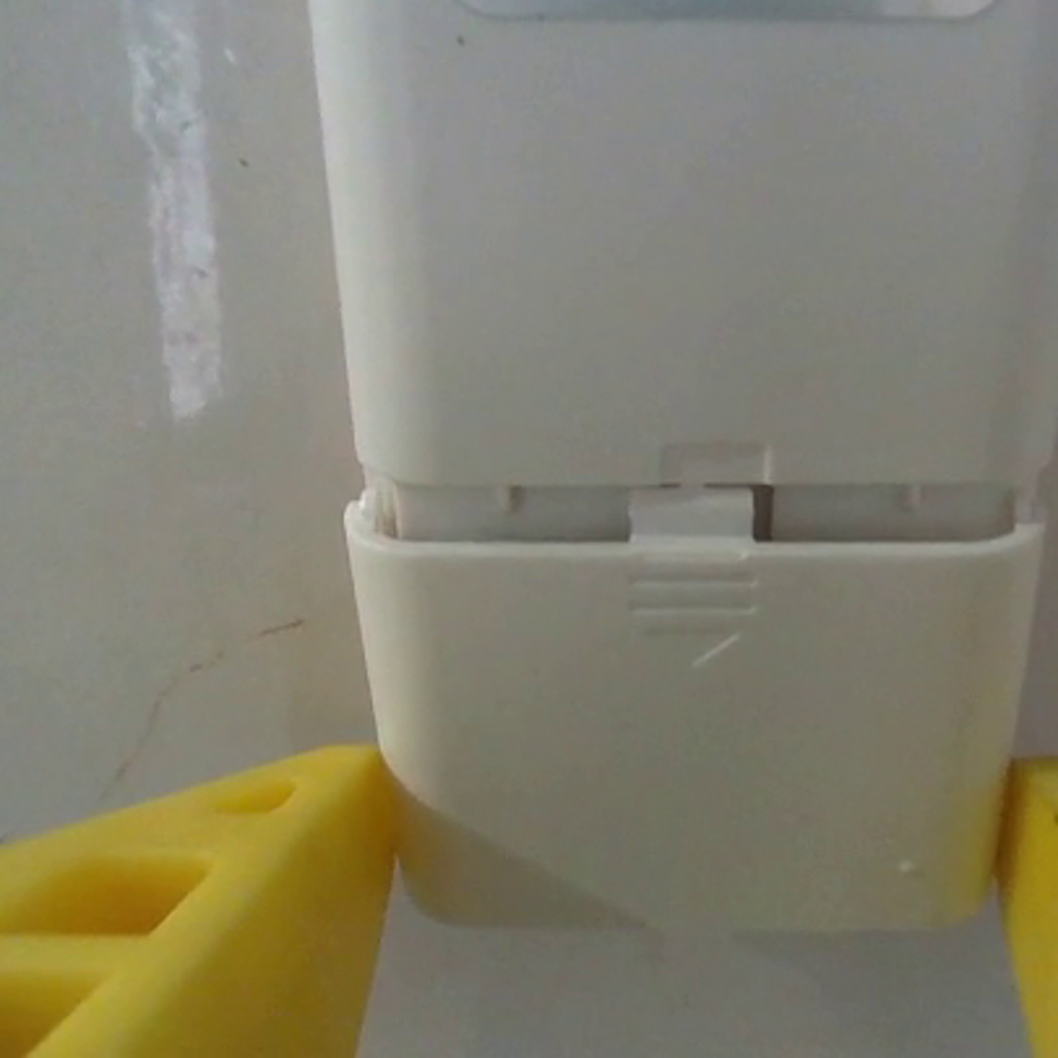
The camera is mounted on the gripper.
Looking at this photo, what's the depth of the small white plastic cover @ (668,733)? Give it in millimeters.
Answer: 80
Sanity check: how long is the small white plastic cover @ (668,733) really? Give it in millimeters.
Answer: 51
